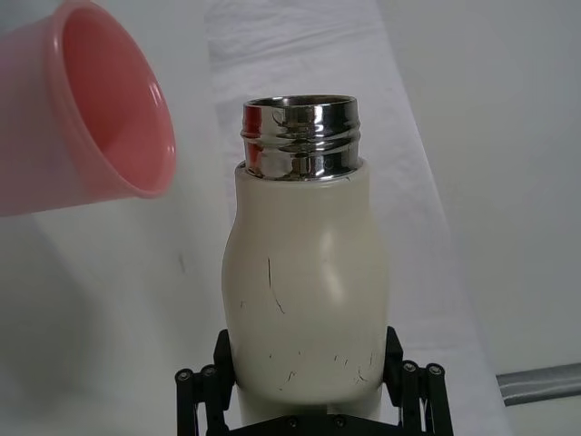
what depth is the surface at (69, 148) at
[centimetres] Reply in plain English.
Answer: 9.8 cm.
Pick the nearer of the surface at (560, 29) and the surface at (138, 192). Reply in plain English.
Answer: The nearer one is the surface at (138, 192).
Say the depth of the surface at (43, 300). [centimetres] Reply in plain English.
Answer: Depth: 17.3 cm.
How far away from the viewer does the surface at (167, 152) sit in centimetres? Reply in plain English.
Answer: 15.3 cm, roughly.
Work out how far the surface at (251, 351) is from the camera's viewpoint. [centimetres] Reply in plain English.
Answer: 14.1 cm or so.
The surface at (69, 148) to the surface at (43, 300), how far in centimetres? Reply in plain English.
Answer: About 11.3 cm, straight-line.
